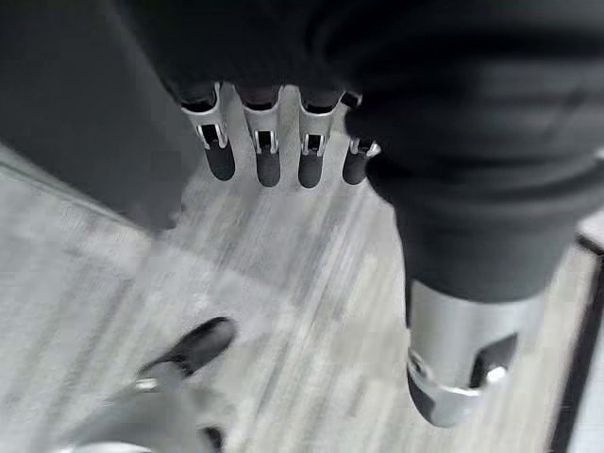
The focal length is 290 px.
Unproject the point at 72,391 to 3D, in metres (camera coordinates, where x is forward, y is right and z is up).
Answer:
(0.506, -0.402, -0.250)

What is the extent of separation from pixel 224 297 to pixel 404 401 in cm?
46.6

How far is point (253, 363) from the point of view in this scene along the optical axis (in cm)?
59.1

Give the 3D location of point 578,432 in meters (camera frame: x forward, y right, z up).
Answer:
(0.779, 0.715, -0.501)

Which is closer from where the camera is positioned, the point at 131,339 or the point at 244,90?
the point at 244,90

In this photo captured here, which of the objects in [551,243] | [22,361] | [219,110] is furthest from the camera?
[22,361]

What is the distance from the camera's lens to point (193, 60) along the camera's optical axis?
0.264 ft

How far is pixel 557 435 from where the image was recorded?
0.793 meters

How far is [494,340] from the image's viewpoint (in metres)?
0.078

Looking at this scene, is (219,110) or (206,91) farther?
(219,110)

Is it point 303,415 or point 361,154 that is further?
point 303,415

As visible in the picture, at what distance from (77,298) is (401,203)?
62.6 centimetres

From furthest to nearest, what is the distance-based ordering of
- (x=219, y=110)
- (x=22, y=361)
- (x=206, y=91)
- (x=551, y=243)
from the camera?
(x=22, y=361) → (x=219, y=110) → (x=206, y=91) → (x=551, y=243)

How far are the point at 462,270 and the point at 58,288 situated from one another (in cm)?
64.7

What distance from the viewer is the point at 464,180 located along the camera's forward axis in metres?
0.057

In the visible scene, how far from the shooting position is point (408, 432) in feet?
2.199

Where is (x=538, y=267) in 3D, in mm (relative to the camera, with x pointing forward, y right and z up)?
(65, 50, -5)

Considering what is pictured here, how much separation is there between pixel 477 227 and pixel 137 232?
1.987 feet

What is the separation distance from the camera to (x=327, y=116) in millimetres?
134

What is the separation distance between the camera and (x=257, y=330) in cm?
59.8

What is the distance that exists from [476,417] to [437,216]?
0.874 metres

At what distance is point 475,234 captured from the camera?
62mm

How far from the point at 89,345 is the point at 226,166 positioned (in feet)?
1.745
